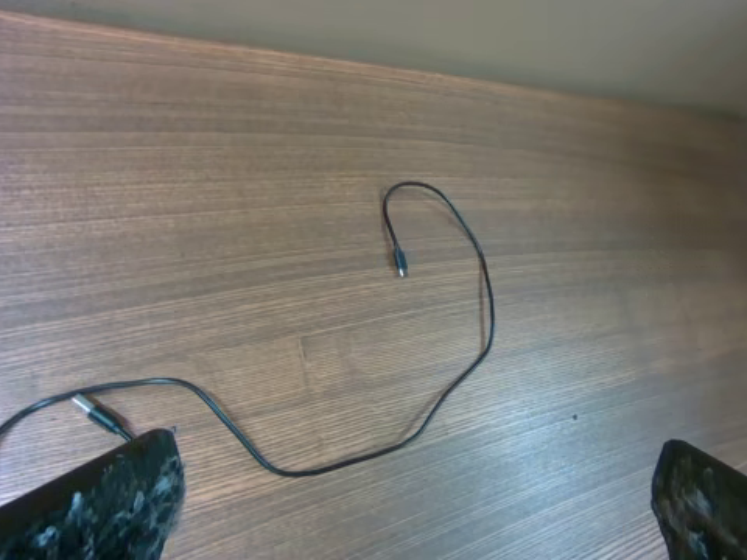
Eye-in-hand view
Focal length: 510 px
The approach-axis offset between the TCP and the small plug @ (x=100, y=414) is 164 millimetres.
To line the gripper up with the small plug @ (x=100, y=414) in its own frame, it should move 195 millimetres to the left and 133 millimetres down.
